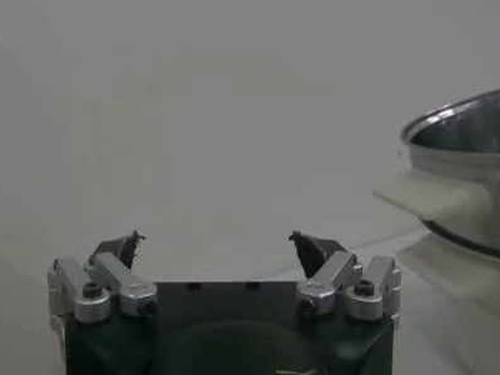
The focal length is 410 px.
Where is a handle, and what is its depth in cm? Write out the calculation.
Location: (444, 200)
Edges: (377, 185), (490, 211)
Size in the image = sqrt((490 - 377)^2 + (211 - 185)^2) = 116 px
True size ≈ 8.5 cm
Depth = focal length * true size / size in the image = 410 * 8.5 / 116 = 30.0 cm
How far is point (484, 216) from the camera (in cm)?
27.5
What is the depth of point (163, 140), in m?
0.64
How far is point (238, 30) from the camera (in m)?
0.61
